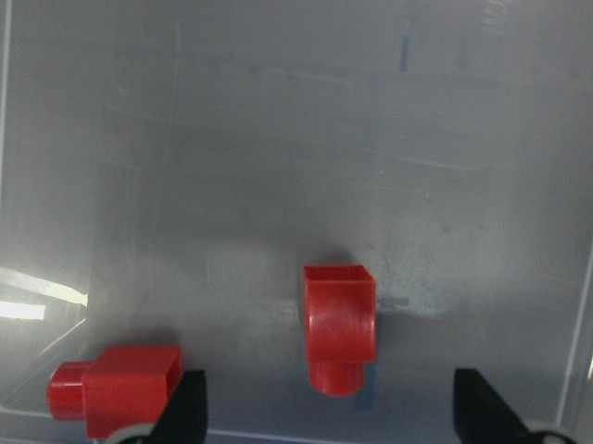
1. Quick one: the red block at (x=339, y=337) or the spot at (x=446, y=393), which is farther out from the camera?
the spot at (x=446, y=393)
2. Tell me if the spot at (x=94, y=46) is beyond 8.6 centimetres from the camera.
yes
3. The spot at (x=193, y=117) from the spot at (x=94, y=46), distance? No need to be exact. Say it as you would aloud.
six centimetres
4. Tell me how far into the scene the spot at (x=550, y=50) sits, measured from the camera. No need to be exact. Say it as you would aloud.
twenty-two centimetres
5. Please tell me the depth of the spot at (x=435, y=217) as seen from the camera. No need to be exact. Say it as you would aloud.
twenty-two centimetres
6. The spot at (x=487, y=360) and the spot at (x=54, y=203): distance? No need to be exact. Say it as you would aloud.
twenty-four centimetres
7. How far away from the viewer does the spot at (x=487, y=360) sit? No need to be exact. Say it as you would aloud.
twenty-three centimetres
8. Work out how far the red block at (x=339, y=337) is from the spot at (x=550, y=50). No need to be exact. Say it as you would aloud.
eighteen centimetres
